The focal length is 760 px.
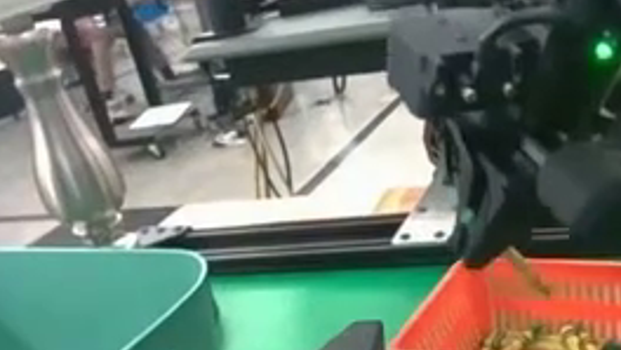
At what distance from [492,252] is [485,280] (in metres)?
0.097

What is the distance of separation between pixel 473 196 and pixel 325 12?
0.785 m

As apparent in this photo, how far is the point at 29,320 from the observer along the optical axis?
1.804 feet

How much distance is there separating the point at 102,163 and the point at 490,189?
324 millimetres

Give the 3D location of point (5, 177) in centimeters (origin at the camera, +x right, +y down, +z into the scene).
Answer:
(-172.3, 2.5, 476.9)

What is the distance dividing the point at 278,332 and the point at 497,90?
12.38 inches

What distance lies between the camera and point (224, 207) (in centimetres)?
86.5

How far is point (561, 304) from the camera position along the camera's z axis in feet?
1.506

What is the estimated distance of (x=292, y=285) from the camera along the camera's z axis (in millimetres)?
654

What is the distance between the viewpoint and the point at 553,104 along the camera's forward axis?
34.3 cm

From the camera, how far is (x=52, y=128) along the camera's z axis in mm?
578

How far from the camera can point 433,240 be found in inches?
24.40

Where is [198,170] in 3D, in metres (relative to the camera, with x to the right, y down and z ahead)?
(-0.524, -0.017, 3.896)

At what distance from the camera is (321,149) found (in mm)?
3648

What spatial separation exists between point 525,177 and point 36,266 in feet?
1.099

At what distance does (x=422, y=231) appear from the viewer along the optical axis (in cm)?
63.9

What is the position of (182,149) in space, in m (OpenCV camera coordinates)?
(-0.670, -0.133, 4.347)

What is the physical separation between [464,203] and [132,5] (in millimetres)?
4272
